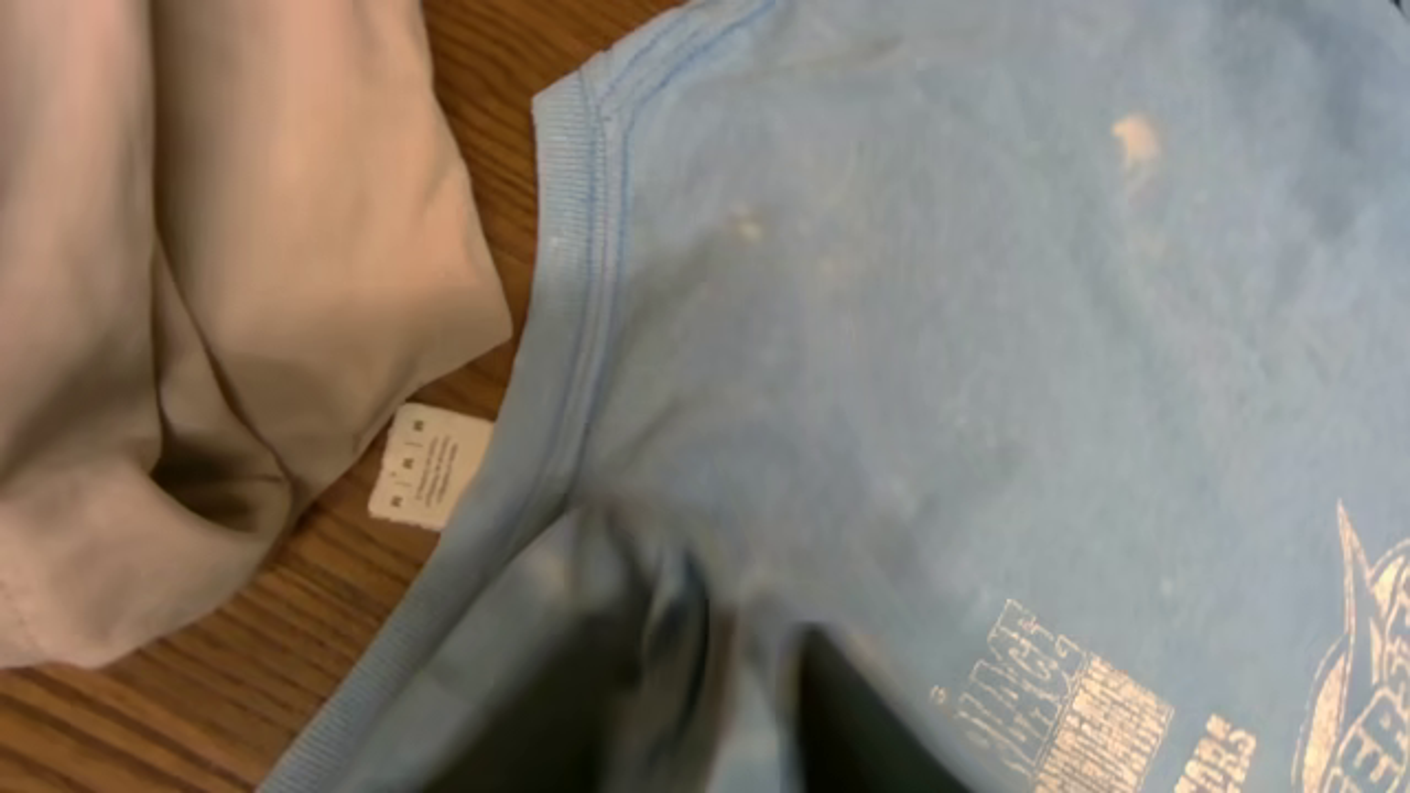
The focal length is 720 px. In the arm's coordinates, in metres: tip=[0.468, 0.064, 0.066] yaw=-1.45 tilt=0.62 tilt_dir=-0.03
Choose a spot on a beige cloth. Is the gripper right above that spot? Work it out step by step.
Beige cloth: at (247, 274)
Spot straight below the gripper: (670, 595)
Gap right in the picture ≈ -0.079 m
Gap up in the picture ≈ 0.060 m
Picture right, in the arm's axes = (cos(yaw), sin(yaw)) = (cos(-1.45), sin(-1.45)) = (0.121, -0.993)
Picture up, in the arm's axes = (-sin(yaw), cos(yaw)) = (0.993, 0.121)
Move = gap right × picture right + gap up × picture up = -0.079 × (0.121, -0.993) + 0.060 × (0.993, 0.121) = (0.050, 0.086) m
Target = tip + move = (0.468, 0.064) + (0.050, 0.086) = (0.518, 0.150) m
Length of the move = √(0.050² + 0.086²) = 0.099 m
Lined up (within 0.02 m)? 0.099 ≥ 0.02, so no
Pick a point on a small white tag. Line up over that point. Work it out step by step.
Small white tag: at (437, 439)
Spot straight below the gripper: (670, 595)
Gap right in the picture ≈ -0.053 m
Gap up in the picture ≈ 0.035 m
Picture right, in the arm's axes = (cos(yaw), sin(yaw)) = (cos(-1.45), sin(-1.45)) = (0.121, -0.993)
Picture up, in the arm's axes = (-sin(yaw), cos(yaw)) = (0.993, 0.121)
Move = gap right × picture right + gap up × picture up = -0.053 × (0.121, -0.993) + 0.035 × (0.993, 0.121) = (0.028, 0.057) m
Target = tip + move = (0.468, 0.064) + (0.028, 0.057) = (0.496, 0.121) m
Length of the move = √(0.028² + 0.057²) = 0.064 m
Lined up before the move (within 0.02 m)? 0.064 ≥ 0.02, so no
